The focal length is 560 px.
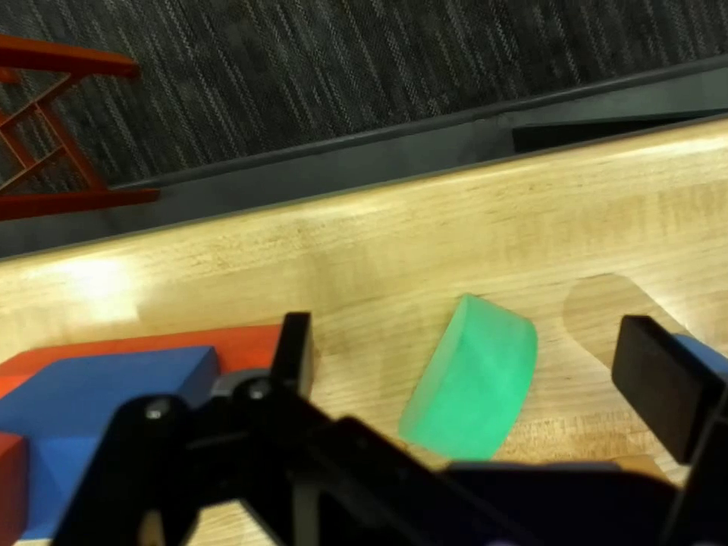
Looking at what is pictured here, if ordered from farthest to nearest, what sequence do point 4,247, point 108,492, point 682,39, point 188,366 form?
point 4,247 > point 682,39 > point 188,366 > point 108,492

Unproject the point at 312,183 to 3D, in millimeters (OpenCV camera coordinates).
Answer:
(-110, -191, 1192)

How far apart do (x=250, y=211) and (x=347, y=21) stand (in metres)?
0.95

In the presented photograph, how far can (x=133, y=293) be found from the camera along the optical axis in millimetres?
281

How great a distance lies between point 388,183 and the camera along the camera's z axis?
27.7 cm

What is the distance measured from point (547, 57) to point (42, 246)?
45.74 inches

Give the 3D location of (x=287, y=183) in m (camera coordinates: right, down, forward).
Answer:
(-0.165, -0.193, 1.194)

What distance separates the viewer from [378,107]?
1146 millimetres

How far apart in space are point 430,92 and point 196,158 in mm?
513

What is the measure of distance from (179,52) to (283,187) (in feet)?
1.12

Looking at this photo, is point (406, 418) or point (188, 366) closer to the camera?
point (188, 366)

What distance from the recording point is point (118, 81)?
1.16m

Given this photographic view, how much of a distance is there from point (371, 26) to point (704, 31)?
25.62 inches

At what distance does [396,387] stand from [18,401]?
165 mm

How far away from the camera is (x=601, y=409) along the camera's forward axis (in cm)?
28.1

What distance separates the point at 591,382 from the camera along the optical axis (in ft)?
0.91

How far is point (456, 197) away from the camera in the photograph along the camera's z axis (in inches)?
10.25

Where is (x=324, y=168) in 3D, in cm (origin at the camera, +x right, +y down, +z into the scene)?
(-8.3, -22.2, 118.3)

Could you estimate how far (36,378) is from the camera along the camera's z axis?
0.744ft

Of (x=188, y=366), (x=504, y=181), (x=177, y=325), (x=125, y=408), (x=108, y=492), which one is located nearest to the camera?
(x=108, y=492)

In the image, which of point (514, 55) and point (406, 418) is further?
point (514, 55)

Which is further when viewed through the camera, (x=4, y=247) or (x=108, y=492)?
(x=4, y=247)

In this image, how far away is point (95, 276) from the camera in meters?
0.28
